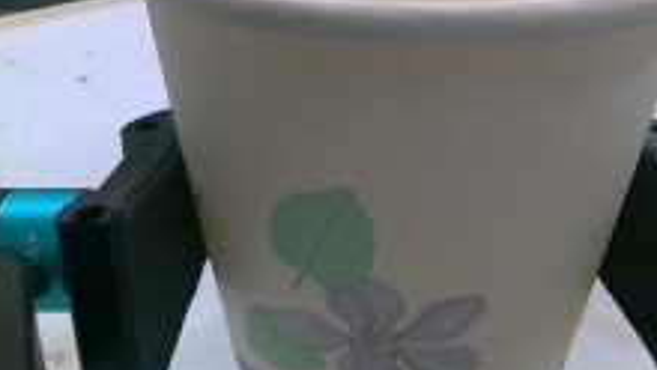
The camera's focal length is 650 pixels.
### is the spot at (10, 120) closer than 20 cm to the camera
No.

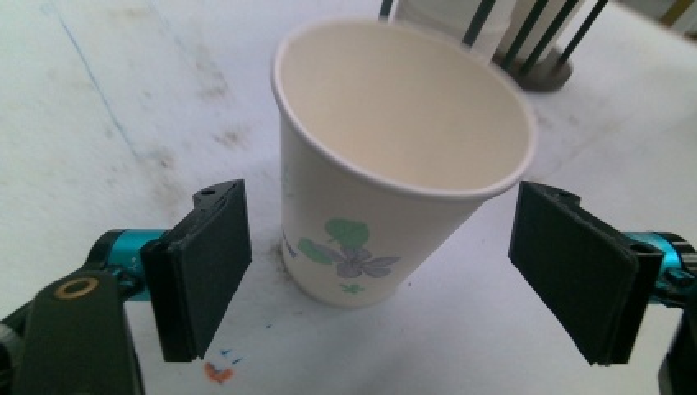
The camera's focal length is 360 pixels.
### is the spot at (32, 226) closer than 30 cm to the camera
Yes.

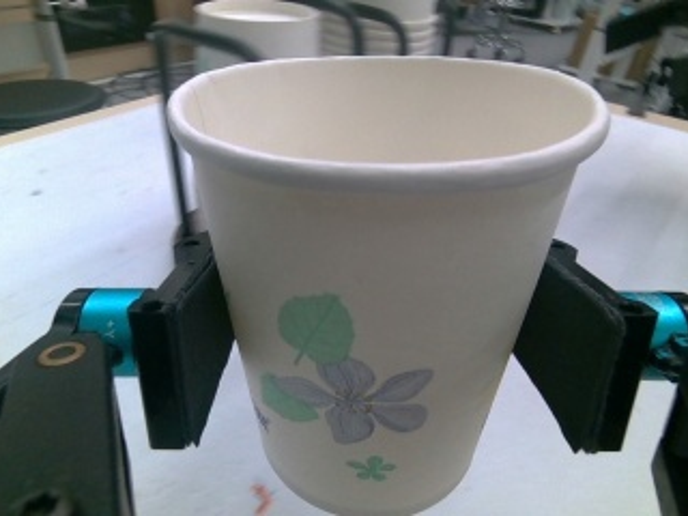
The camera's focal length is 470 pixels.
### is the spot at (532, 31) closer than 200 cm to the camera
No.

